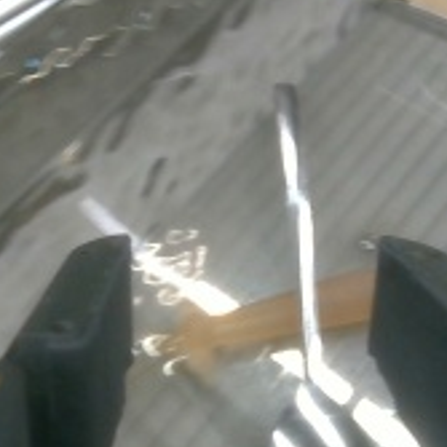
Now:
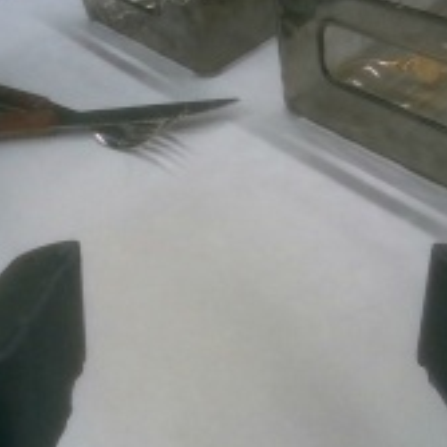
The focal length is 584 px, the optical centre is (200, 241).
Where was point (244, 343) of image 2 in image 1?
out of view
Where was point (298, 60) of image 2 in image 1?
hidden
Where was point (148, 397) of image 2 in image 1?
out of view
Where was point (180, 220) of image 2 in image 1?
out of view
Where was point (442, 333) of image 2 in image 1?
on the gripper
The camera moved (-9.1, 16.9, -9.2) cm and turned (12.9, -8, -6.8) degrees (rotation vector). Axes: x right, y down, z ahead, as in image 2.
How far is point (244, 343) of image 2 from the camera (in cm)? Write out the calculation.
Same point in image 1: out of view, so can't triangulate
Estimated depth ≈ 21.7 cm
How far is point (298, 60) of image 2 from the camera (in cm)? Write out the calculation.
Same point in image 1: hidden, so can't triangulate
Estimated depth ≈ 27.5 cm
